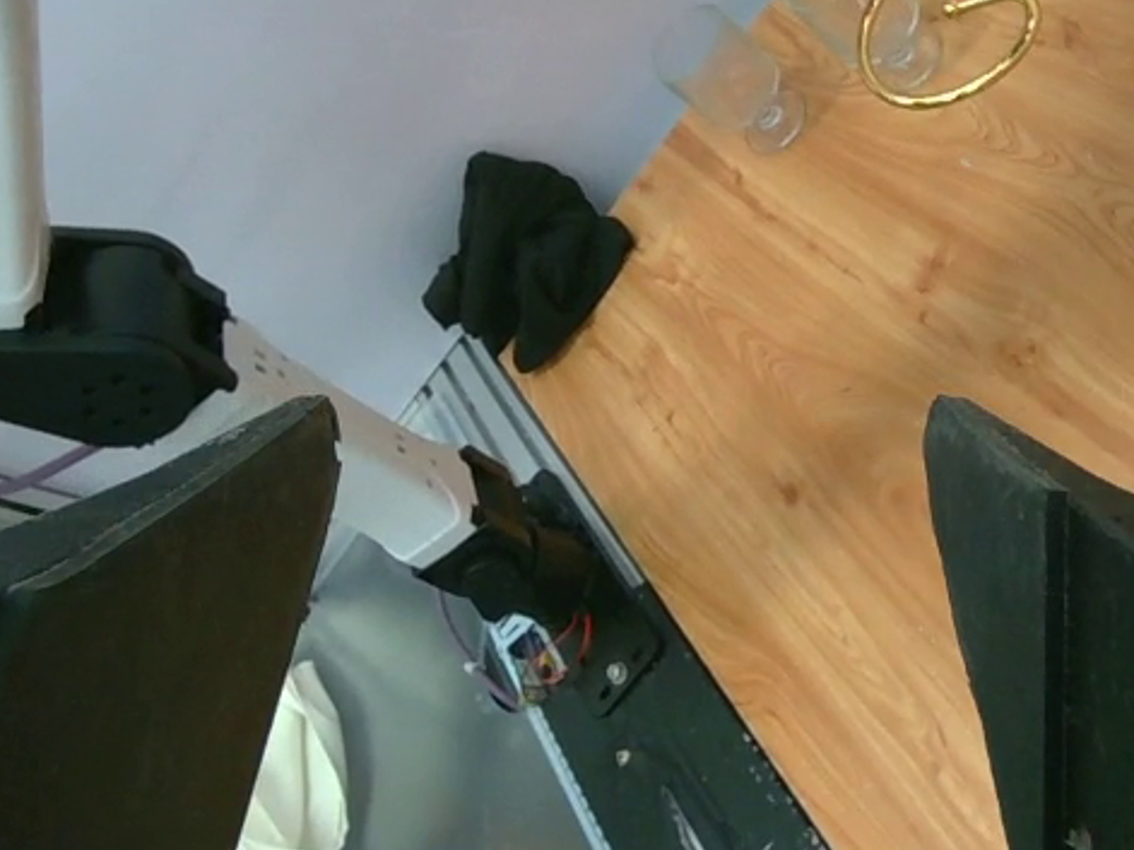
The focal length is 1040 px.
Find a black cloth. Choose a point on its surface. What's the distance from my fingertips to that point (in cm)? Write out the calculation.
Where the fingertips would meet: pixel (627, 417), depth ~ 14.9 cm
Black cloth: pixel (533, 268), depth ~ 86.2 cm
Forward = object depth - fingertip depth = 86.2 - 14.9 = 71.3 cm
Right of the fingertips ~ -10.7 cm
Down from the fingertips ~ -3.0 cm
Total distance = sqrt(forward**2 + right**2 + down**2) = sqrt(71.3**2 + (-10.7)**2 + (-3.0)**2) = 72.2 cm
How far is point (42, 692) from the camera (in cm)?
7.9
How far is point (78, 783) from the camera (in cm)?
8.4
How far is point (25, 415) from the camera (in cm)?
45.2
